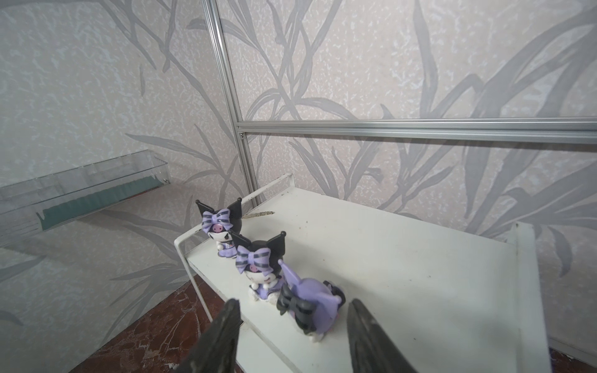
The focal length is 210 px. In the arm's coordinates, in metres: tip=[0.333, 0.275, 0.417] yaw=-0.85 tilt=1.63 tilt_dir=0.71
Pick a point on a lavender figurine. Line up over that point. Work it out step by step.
Lavender figurine: pixel (315, 302)
Going straight down, the gripper lands: below the picture
Offset right in the picture ≈ 0.011 m
Offset up in the picture ≈ 0.031 m
Picture right, in the arm's axes = (cos(yaw), sin(yaw)) = (cos(-0.85), sin(-0.85)) = (0.660, -0.751)
Picture up, in the arm's axes = (-sin(yaw), cos(yaw)) = (0.751, 0.660)
Move = offset right * picture right + offset up * picture up = 0.011 * (0.660, -0.751) + 0.031 * (0.751, 0.660) = (0.031, 0.012) m
Goal = tip + move = (0.333, 0.275) + (0.031, 0.012) = (0.364, 0.287) m
Length of the move = sqrt(0.031^2 + 0.012^2) = 0.033 m
Lined up already (within 0.02 m)? 0.033 >= 0.02, so no
